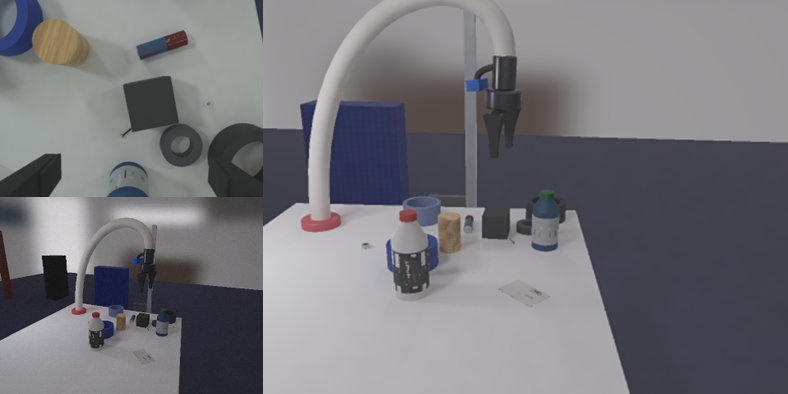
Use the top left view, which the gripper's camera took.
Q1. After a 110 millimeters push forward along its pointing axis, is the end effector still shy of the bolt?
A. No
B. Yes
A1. B

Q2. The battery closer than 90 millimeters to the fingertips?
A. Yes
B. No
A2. B

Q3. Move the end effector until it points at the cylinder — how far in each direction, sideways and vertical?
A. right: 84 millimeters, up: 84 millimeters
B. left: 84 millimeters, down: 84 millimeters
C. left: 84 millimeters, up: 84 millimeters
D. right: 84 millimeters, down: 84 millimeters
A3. C

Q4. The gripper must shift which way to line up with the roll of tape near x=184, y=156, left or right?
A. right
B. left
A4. A

